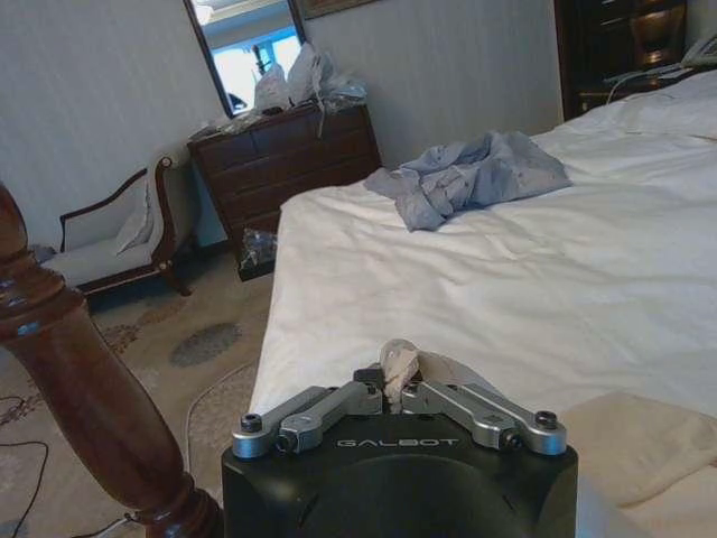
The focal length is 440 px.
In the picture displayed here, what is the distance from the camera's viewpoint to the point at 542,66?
3.361 metres

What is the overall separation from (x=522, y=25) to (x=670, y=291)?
336.4 centimetres

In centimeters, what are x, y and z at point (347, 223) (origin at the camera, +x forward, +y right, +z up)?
(114.8, -3.5, 13.3)

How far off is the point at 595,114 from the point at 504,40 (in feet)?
6.893

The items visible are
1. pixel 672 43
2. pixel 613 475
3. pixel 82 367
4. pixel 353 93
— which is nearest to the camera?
pixel 613 475

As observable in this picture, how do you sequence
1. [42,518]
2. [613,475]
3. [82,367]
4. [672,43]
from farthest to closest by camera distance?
[672,43] → [42,518] → [82,367] → [613,475]

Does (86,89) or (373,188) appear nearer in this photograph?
(373,188)

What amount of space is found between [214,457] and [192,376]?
595 mm

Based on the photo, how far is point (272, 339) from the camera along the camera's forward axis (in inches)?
28.59

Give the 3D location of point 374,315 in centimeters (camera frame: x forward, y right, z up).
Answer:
(66.7, 2.0, -6.1)

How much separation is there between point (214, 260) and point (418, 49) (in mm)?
2172

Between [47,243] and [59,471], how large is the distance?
235.8cm

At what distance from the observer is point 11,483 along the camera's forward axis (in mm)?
1583

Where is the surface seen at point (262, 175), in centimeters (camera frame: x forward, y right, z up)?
(289.6, -64.7, 65.2)

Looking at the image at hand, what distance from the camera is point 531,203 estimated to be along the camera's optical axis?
93.8 centimetres

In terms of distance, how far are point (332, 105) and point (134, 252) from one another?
1.526 metres

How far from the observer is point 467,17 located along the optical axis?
10.385 feet

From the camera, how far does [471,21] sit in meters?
3.178

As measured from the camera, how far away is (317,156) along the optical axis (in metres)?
2.894

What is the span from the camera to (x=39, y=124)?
3.027 metres

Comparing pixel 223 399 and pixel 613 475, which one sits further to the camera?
pixel 223 399

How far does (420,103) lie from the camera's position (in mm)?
3341
